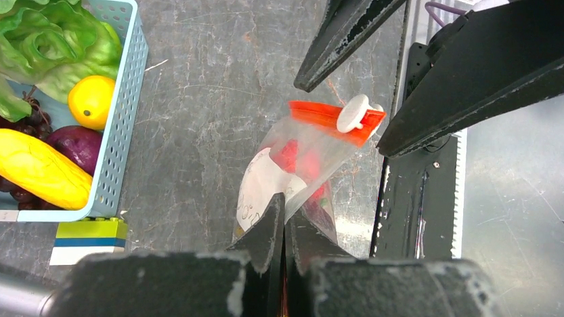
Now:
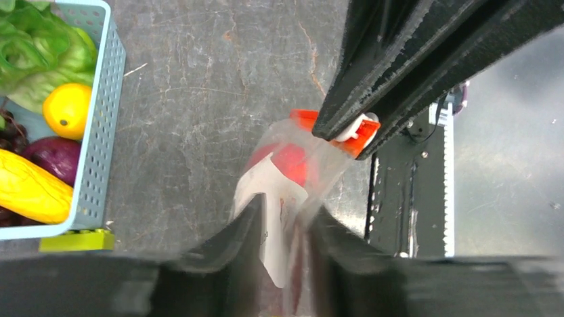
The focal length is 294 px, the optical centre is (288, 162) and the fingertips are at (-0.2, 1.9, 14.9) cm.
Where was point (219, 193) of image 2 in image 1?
[231, 190]
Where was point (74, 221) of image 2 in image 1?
[92, 209]
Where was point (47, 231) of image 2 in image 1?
[65, 216]
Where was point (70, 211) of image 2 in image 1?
[89, 199]
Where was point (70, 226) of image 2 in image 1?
[88, 213]
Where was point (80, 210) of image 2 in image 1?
[98, 198]
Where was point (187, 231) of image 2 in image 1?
[197, 226]
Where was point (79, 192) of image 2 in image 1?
[98, 181]
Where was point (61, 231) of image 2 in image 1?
[79, 217]
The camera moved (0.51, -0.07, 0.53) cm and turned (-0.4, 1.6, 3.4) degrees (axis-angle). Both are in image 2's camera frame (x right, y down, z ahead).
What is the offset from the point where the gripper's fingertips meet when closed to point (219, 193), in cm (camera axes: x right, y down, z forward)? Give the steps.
Match in image 1: (231, 190)
Lens distortion: small
Without the rotation = (231, 190) rotated by (0.4, -1.6, -3.4) degrees = (224, 192)
Disparity in x = 224 - 219 = 5 px, too small to triangulate
Estimated depth ~ 39.8 cm
Right of the camera = (x - centre x) * depth / focal length = (219 - 288) * 39.8 / 294 = -9.3 cm
Down from the camera = (y - centre y) * depth / focal length = (193 - 162) * 39.8 / 294 = 4.2 cm
From the fingertips = (right, down, depth) - fingertips = (-9.3, 4.2, 39.8) - (-0.2, 1.9, 14.9) = (-9.1, 2.3, 24.9) cm
If I closed now, would that point be between the fingertips? no
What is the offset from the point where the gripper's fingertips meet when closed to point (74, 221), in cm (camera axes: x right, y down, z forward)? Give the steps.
Match in image 1: (92, 209)
Lens distortion: small
Without the rotation = (92, 209) rotated by (0.4, -1.6, -3.4) degrees = (83, 220)
Disparity in x = 83 - 74 = 9 px, too small to triangulate
Estimated depth ~ 28.8 cm
Right of the camera ~ -21.3 cm
Down from the camera ~ 5.9 cm
From the fingertips = (right, down, depth) - fingertips = (-21.3, 5.9, 28.8) - (-0.2, 1.9, 14.9) = (-21.1, 4.0, 13.9) cm
If I closed now, would that point be between the fingertips? no
